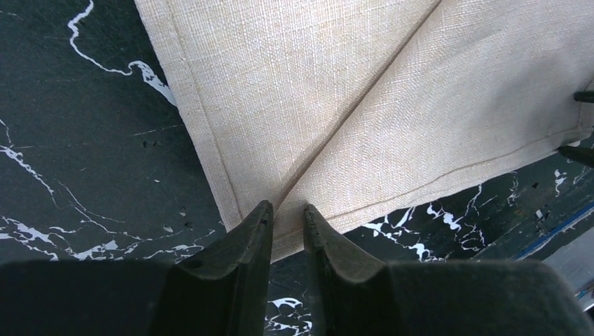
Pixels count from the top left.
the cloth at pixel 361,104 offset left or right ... Right 0.035 m.
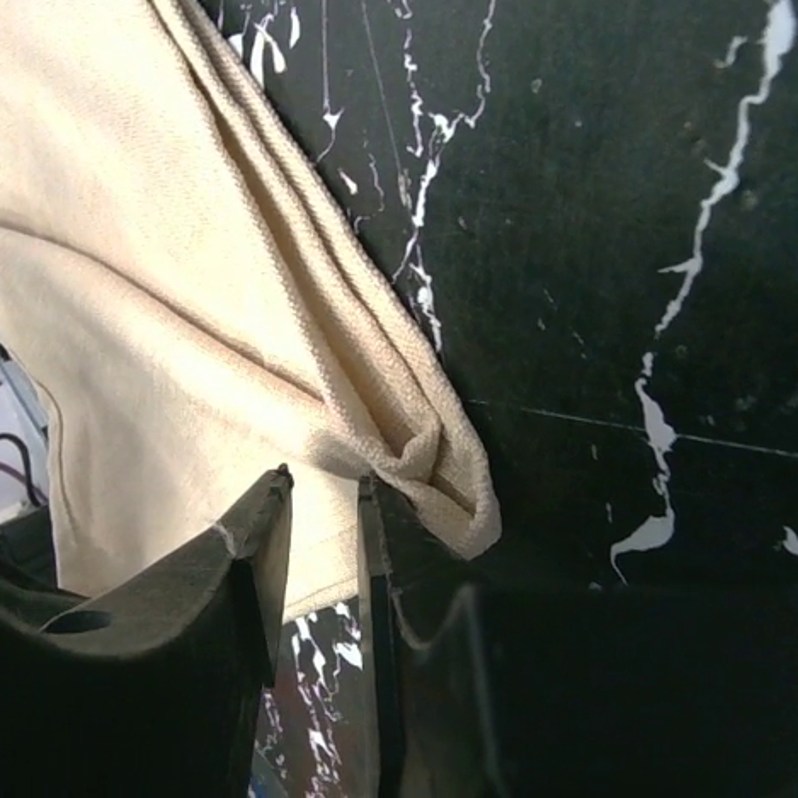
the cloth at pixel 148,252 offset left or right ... Left 0.051 m.
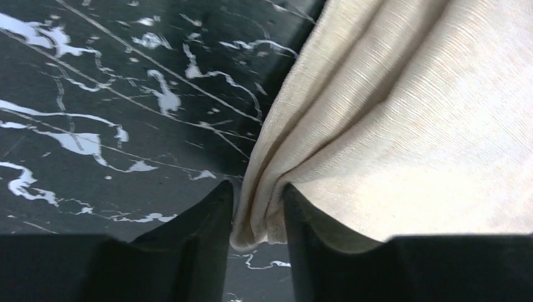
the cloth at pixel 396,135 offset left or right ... Right 0.063 m.
